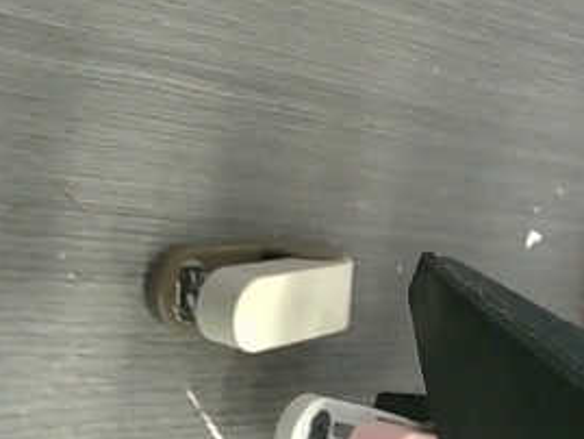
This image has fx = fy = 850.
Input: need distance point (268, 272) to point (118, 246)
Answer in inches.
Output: They're about 1.9 in apart.
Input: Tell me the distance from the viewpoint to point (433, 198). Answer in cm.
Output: Maybe 34.5 cm.
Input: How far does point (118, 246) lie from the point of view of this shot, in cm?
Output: 25.6 cm or so.
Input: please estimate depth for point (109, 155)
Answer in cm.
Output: Looks like 25.1 cm.
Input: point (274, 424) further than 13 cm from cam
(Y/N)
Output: Y.
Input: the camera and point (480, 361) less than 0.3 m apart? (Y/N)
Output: Y.
